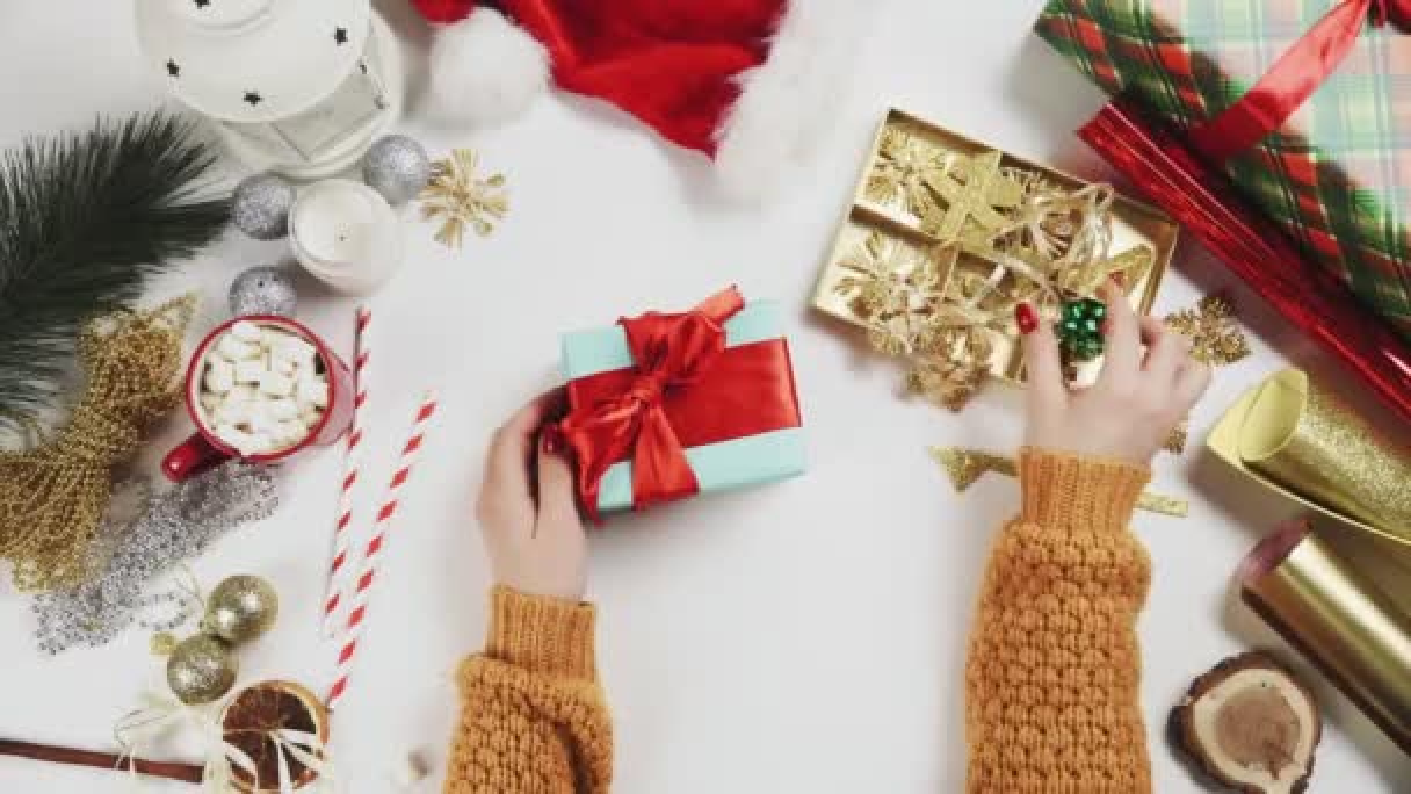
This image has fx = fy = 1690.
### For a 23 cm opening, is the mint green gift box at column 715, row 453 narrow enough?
Yes.

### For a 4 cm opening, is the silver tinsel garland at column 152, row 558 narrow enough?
No.

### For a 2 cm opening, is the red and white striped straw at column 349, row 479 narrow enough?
Yes.

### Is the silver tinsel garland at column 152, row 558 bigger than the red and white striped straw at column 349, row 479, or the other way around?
red and white striped straw

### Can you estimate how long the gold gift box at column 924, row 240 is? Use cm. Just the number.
19.7

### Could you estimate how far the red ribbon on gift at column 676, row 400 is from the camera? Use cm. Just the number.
95.0

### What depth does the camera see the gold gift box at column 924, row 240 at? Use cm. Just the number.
101.1

